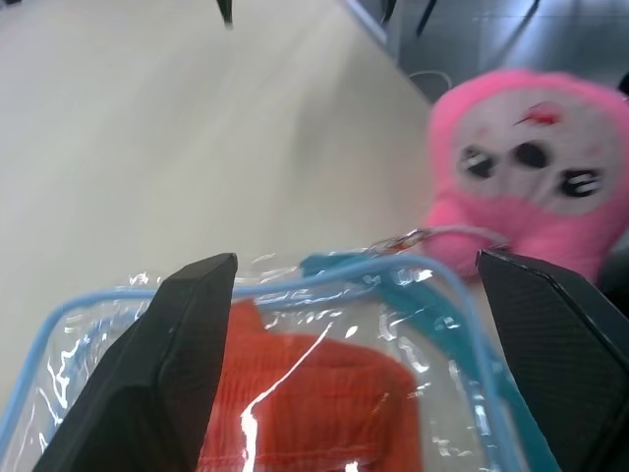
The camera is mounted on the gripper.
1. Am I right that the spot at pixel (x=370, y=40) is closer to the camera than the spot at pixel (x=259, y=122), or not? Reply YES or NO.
NO
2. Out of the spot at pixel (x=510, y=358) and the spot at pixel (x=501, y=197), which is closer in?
the spot at pixel (x=510, y=358)
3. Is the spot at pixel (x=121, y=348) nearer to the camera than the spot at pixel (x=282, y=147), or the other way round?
the spot at pixel (x=121, y=348)
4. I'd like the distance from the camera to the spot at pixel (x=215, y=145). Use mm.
275 millimetres
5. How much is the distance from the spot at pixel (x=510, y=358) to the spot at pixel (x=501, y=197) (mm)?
119 millimetres
